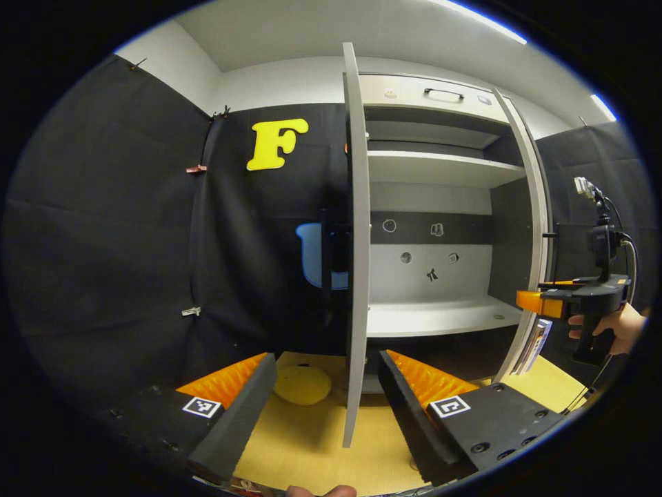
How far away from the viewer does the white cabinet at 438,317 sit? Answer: About 526 mm from the camera.
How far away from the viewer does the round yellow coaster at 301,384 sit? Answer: About 599 mm from the camera.
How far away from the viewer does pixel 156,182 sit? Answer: About 618 mm from the camera.
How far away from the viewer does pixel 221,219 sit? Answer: About 913 mm from the camera.
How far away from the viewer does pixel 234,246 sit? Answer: About 927 mm from the camera.
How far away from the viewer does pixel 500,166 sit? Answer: About 422 mm from the camera.
